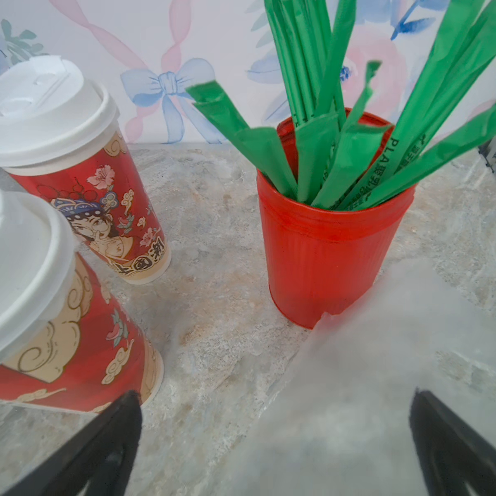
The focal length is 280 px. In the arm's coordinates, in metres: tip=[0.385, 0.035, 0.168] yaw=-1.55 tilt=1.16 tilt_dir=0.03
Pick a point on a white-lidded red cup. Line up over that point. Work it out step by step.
White-lidded red cup: pixel (41, 129)
Going straight down, the gripper lands at: (287, 457)
Error right in the picture ≈ -0.144 m
Error up in the picture ≈ 0.134 m
Picture right, in the arm's axes = (cos(yaw), sin(yaw)) = (cos(-1.55), sin(-1.55)) = (0.021, -1.000)
Picture up, in the arm's axes = (-sin(yaw), cos(yaw)) = (1.000, 0.021)
Move = error right × picture right + error up × picture up = -0.144 × (0.021, -1.000) + 0.134 × (1.000, 0.021) = (0.131, 0.147) m
New position = tip + move = (0.385, 0.035) + (0.131, 0.147) = (0.516, 0.182) m
Length of the move = √(0.131² + 0.147²) = 0.197 m
Already lined up (within 0.02 m)? 0.197 ≥ 0.02, so no
